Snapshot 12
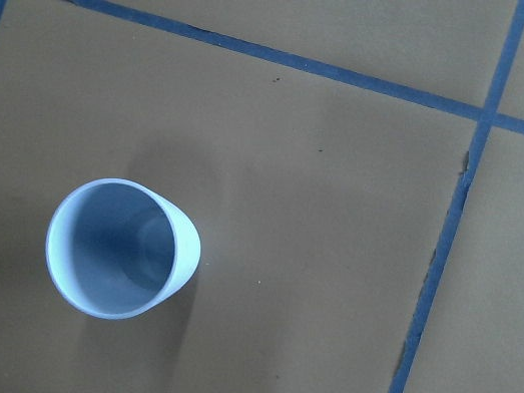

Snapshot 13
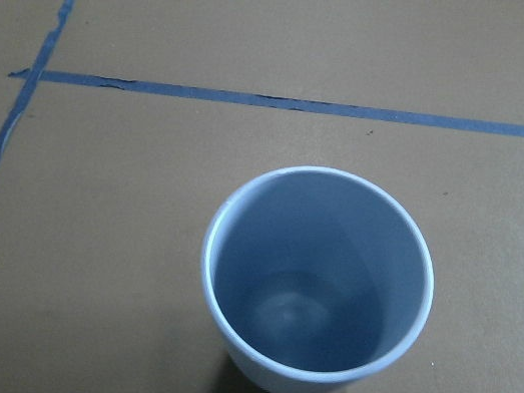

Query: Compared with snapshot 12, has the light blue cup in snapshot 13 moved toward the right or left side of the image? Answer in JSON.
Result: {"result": "right"}
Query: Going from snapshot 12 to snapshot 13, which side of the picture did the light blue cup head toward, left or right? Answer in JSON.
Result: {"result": "right"}
